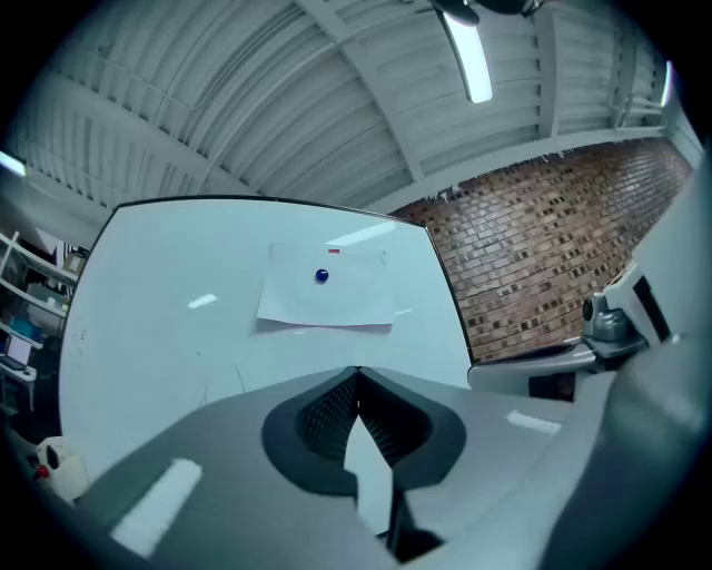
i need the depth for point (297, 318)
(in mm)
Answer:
Roughly 305mm from the viewpoint.
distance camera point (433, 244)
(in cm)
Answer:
I'd say 56.9cm.
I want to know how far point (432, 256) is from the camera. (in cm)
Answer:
Approximately 52.8cm.
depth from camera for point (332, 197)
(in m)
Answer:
I'd say 1.671m.
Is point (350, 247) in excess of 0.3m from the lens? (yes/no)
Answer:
Yes.
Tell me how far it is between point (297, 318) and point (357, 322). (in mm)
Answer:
roughly 120mm
